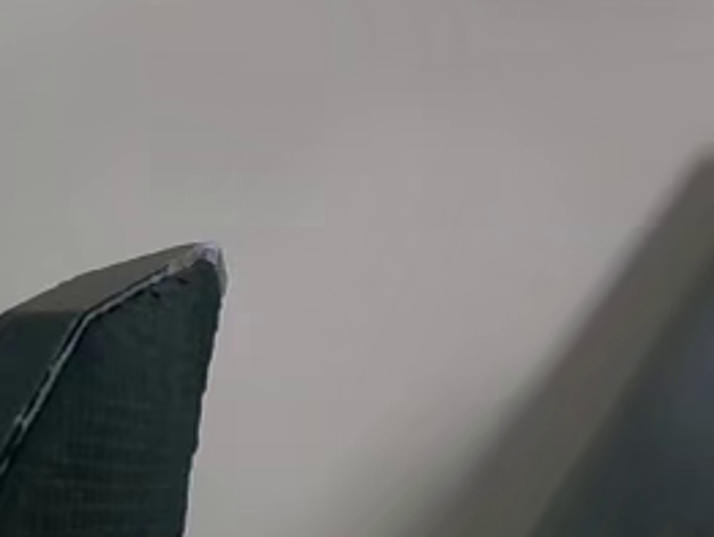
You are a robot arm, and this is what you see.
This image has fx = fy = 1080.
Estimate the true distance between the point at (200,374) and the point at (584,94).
4.9 in
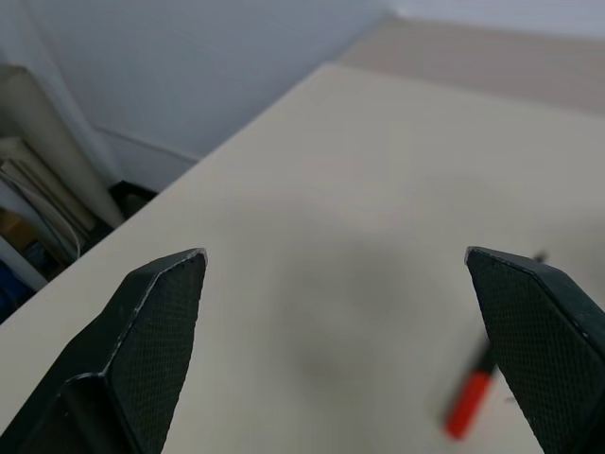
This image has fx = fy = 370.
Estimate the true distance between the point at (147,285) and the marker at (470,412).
6.5 in
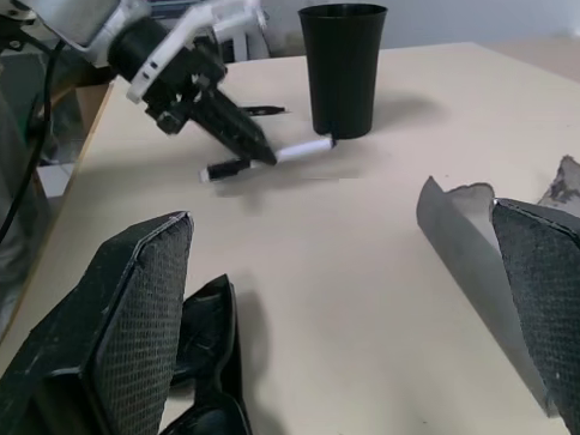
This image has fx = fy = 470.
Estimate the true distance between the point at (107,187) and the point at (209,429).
10.5 in
